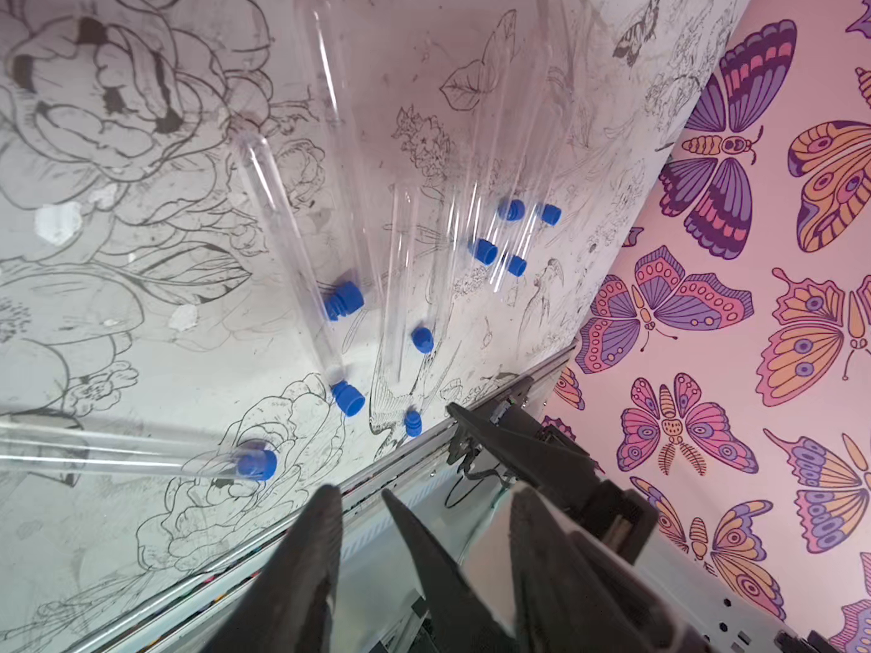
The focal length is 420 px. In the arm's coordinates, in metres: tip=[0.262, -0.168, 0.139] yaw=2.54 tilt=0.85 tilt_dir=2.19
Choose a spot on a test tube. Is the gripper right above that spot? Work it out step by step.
Test tube: pixel (258, 171)
Going straight down, the gripper lands at: (184, 251)
Offset right in the picture ≈ 0.035 m
Offset up in the picture ≈ 0.020 m
Picture right, in the arm's axes = (cos(yaw), sin(yaw)) = (cos(2.54), sin(2.54)) = (-0.824, 0.566)
Picture up, in the arm's axes = (-sin(yaw), cos(yaw)) = (-0.566, -0.824)
Move = offset right · picture right + offset up · picture up = 0.035 · (-0.824, 0.566) + 0.020 · (-0.566, -0.824) = (-0.040, 0.003) m
Target = tip + move = (0.262, -0.168) + (-0.040, 0.003) = (0.222, -0.165) m
Length of the move = √((-0.040)² + 0.003²) = 0.040 m
Lined up (within 0.02 m)? 0.040 ≥ 0.02, so no
